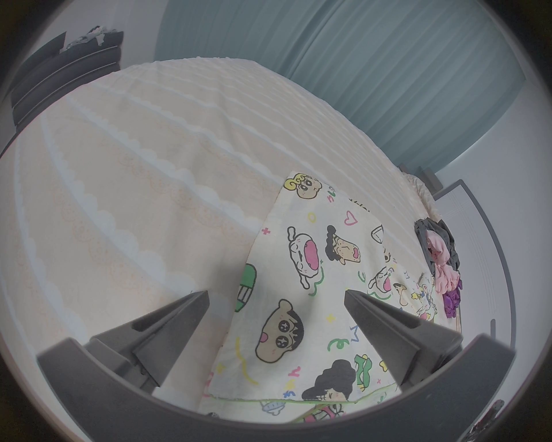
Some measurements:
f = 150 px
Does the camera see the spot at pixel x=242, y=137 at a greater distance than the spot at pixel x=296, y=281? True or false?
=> True
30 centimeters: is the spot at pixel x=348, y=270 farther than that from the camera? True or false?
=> False
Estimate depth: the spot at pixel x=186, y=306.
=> About 6.7 centimeters
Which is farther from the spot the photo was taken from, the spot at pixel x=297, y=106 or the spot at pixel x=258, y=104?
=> The spot at pixel x=297, y=106
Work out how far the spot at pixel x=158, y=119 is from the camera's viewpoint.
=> About 14.8 centimeters
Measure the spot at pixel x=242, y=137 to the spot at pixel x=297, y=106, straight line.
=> About 35.3 centimeters
